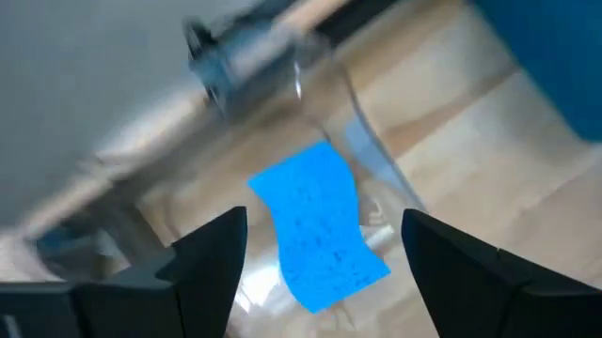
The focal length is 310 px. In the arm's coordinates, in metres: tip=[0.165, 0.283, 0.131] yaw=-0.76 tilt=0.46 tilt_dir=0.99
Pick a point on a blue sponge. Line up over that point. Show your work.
Blue sponge: at (320, 230)
Going straight down, the gripper lands at: (332, 215)
Error right in the image ≈ -0.008 m
Error up in the image ≈ -0.010 m
Image right, in the arm's axes = (cos(yaw), sin(yaw)) = (cos(-0.76), sin(-0.76)) = (0.725, -0.689)
Image up, in the arm's axes = (-sin(yaw), cos(yaw)) = (0.689, 0.725)
Move = error right * image right + error up * image up = -0.008 * (0.725, -0.689) + (-0.010) * (0.689, 0.725) = (-0.013, -0.002) m
New position = tip + move = (0.165, 0.283) + (-0.013, -0.002) = (0.152, 0.281) m
Distance to move = sqrt((-0.013)^2 + (-0.002)^2) = 0.013 m
Lined up before the move (within 0.02 m)? 0.013 < 0.02, so yes
